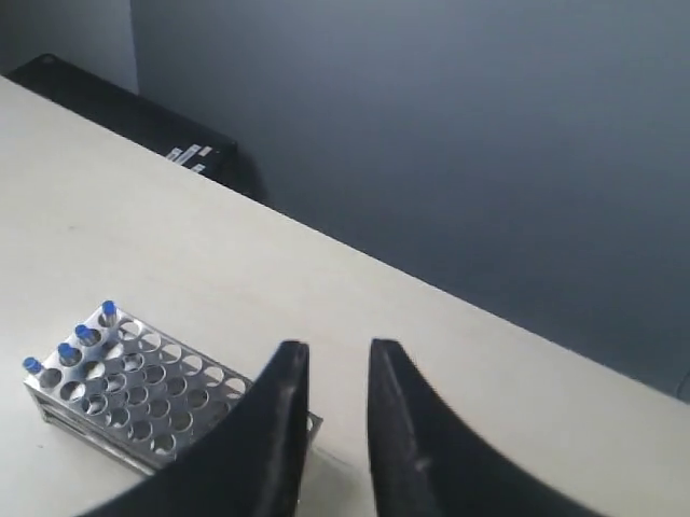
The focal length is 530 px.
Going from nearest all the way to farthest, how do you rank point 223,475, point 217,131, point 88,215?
point 223,475 → point 88,215 → point 217,131

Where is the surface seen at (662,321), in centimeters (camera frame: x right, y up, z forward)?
(62.1, -16.6, 104.7)

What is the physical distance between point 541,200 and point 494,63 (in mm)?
281

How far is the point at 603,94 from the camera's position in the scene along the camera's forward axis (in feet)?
2.74

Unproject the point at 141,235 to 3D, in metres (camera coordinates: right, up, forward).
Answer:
(-0.287, 0.001, 0.759)

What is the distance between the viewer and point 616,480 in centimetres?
65.0

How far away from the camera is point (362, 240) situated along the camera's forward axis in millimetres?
1332

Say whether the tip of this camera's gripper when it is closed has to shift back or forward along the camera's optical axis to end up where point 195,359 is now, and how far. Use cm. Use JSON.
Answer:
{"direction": "forward", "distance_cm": 47.2}

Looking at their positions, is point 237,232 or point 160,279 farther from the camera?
point 237,232

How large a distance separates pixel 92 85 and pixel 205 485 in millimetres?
1445

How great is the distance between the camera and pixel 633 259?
0.99m

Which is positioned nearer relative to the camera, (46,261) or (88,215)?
(46,261)

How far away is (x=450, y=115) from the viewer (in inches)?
38.91

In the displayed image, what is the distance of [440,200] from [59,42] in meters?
1.08

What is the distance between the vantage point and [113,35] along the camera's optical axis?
1.30m

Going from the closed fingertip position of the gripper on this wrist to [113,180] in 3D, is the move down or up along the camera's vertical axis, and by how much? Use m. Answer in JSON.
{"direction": "up", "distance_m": 0.118}

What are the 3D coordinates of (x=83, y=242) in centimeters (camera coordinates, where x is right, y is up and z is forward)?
(-35.5, -0.9, 73.0)

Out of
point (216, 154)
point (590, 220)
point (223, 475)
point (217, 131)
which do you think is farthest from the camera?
point (217, 131)

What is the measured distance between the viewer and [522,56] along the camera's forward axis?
0.86 metres

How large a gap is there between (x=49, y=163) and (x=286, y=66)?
50.3 cm

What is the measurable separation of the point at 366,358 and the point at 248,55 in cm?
74.1

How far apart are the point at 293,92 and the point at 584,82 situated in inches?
22.70

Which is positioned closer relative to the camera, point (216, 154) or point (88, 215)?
point (88, 215)

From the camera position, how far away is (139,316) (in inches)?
26.52

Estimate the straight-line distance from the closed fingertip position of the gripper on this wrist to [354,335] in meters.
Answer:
0.61

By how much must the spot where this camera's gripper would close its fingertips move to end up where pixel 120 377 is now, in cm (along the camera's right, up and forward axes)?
(-22.3, -10.9, 41.4)

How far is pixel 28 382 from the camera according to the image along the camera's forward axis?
51.7 centimetres
